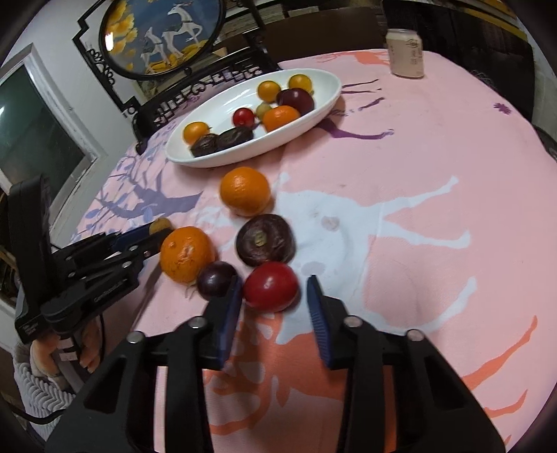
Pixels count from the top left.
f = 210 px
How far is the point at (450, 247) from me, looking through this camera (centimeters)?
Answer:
10.5 centimeters
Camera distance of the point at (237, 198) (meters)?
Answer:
0.156 meters
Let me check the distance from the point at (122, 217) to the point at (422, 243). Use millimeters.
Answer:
373 millimeters
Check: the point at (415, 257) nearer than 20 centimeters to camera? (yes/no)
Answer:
yes
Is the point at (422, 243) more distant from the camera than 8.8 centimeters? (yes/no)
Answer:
yes
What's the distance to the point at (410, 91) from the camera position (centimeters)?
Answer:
21.7 centimeters
